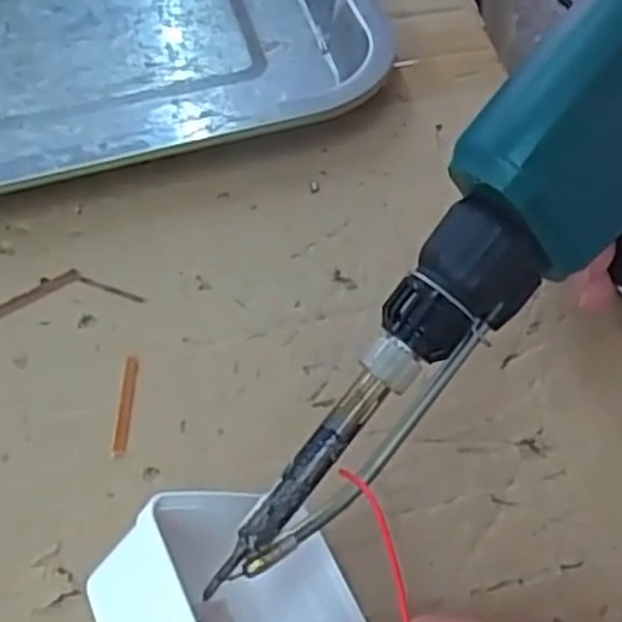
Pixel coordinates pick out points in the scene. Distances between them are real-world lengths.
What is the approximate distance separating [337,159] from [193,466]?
0.127 meters

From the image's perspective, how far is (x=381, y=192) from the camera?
0.971ft

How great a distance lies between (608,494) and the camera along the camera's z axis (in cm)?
22.1

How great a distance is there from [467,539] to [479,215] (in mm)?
93

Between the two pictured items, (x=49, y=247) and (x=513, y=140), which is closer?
(x=513, y=140)

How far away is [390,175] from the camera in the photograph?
0.301 meters

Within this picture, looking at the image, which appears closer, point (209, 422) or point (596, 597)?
point (596, 597)

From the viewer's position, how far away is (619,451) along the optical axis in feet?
0.749

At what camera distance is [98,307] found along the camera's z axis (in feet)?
0.900

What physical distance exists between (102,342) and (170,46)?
0.149 m

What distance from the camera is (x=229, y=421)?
24.7 cm

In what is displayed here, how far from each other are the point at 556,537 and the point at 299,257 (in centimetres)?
12.4

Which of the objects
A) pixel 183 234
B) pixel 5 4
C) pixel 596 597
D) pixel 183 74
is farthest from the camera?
pixel 5 4

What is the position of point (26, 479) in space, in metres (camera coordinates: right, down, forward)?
(-0.076, 0.045, 0.241)

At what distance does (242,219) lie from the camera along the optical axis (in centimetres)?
29.4

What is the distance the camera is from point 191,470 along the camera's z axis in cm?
24.1

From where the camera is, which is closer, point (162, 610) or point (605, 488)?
point (162, 610)

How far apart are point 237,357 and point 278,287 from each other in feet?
0.096

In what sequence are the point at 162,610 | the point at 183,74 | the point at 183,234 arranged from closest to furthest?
the point at 162,610 < the point at 183,234 < the point at 183,74

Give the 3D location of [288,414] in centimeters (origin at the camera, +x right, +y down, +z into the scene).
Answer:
(-0.6, 3.0, 24.6)

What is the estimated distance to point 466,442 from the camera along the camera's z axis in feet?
0.772

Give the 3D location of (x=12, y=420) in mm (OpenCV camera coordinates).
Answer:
(-84, 30, 252)

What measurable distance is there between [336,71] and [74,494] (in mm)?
194
